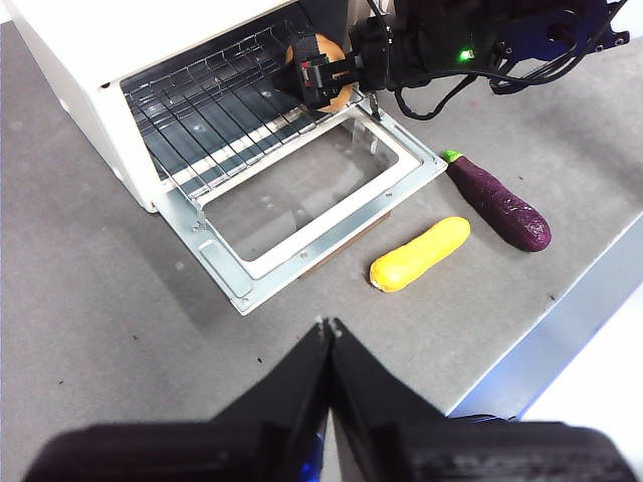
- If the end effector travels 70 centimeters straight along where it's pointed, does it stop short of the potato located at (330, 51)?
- No
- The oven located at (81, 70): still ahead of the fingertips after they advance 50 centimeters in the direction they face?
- No
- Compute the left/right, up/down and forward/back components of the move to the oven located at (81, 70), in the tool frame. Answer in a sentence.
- The gripper should go 19 centimeters left, 7 centimeters up and 26 centimeters forward.
